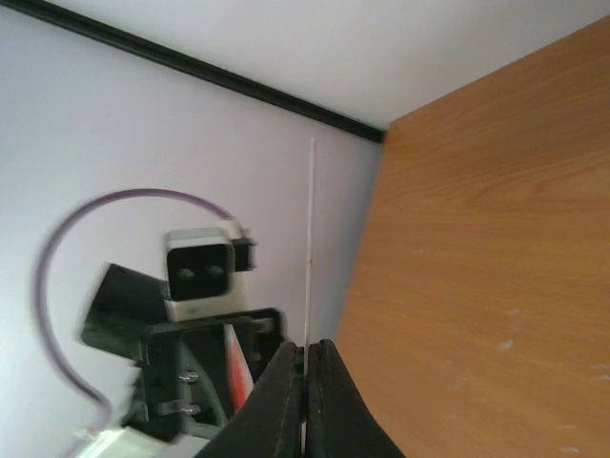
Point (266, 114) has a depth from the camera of 32.9 inches.
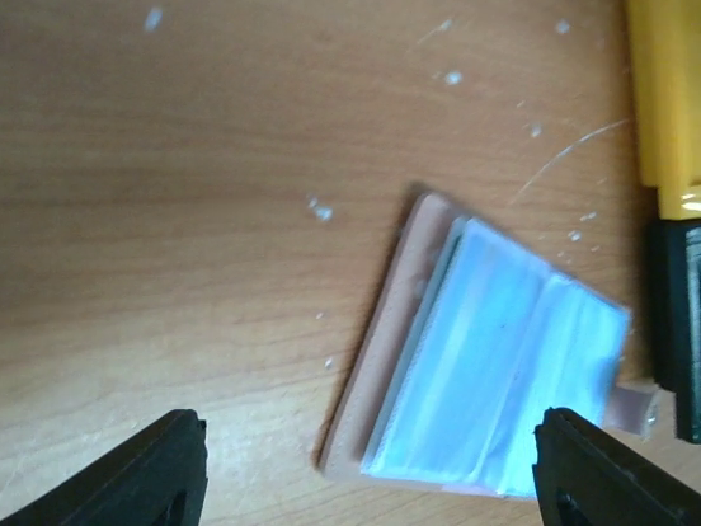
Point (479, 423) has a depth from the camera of 7.7 inches.
